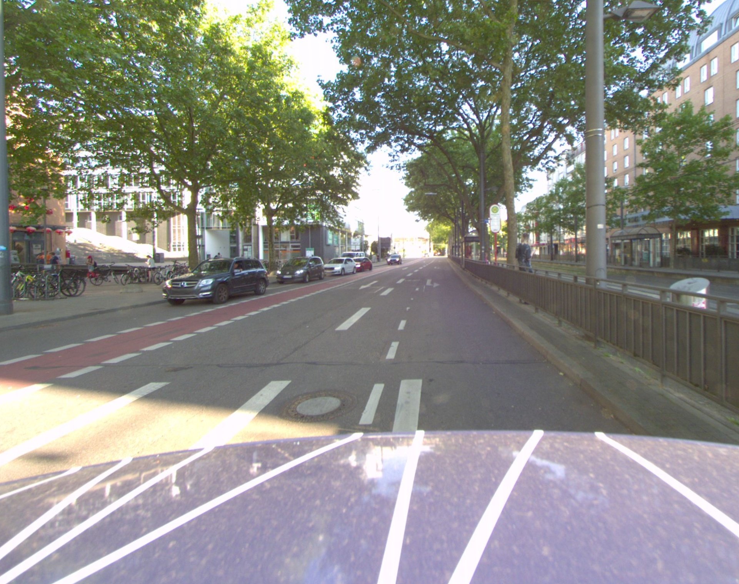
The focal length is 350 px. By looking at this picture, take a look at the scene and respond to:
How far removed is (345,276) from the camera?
2882 centimetres

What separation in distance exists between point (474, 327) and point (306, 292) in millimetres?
10427

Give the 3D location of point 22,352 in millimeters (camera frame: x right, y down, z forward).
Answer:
(-6572, 1092, 7989)

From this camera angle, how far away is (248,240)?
69.9 m

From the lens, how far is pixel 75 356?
739 cm

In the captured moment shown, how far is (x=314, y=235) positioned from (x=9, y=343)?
53.0 metres

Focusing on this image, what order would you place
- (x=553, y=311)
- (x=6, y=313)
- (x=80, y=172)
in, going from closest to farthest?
(x=553, y=311) < (x=6, y=313) < (x=80, y=172)

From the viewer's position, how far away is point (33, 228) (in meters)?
13.5

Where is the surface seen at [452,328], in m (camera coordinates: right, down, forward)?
(1.87, 0.80, 7.66)

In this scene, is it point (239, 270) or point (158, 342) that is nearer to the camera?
point (158, 342)

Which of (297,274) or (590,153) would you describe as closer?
(590,153)

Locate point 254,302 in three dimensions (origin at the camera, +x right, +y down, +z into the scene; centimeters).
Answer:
(-418, 34, 1409)

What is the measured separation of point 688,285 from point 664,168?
9.91 meters

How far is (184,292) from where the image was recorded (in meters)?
12.5

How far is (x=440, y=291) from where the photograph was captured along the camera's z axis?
15.1 metres

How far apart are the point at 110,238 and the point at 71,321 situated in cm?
6481

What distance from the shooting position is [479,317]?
28.2 ft

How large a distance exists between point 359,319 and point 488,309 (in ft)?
11.7

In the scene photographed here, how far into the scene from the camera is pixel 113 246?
59.8m

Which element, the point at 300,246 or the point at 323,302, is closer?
the point at 323,302

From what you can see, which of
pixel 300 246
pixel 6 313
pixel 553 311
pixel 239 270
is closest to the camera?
pixel 553 311

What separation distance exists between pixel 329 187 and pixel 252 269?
626 inches

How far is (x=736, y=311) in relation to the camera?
835cm
